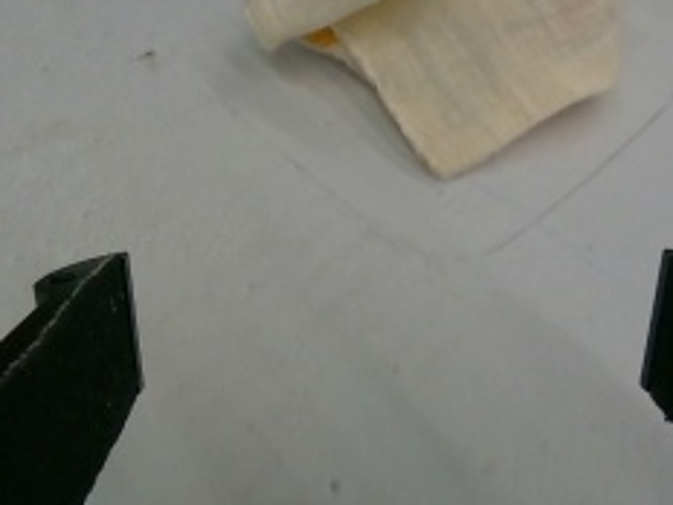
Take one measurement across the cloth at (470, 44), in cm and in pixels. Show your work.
Actual size ≈ 12.7 cm
Edges: (262, 44), (616, 44)
Size in pixels = 616 - 262 = 354 px
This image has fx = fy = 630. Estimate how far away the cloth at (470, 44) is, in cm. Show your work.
Distance from the camera = focal length * actual size / size in pixels = 630 * 12.7 / 354 = 22.6 cm
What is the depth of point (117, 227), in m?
0.207
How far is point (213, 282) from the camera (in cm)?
19.2
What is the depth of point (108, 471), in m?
0.158
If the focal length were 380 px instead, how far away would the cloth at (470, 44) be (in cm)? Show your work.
Distance from the camera = focal length * actual size / size in pixels = 380 * 12.7 / 354 = 13.6 cm
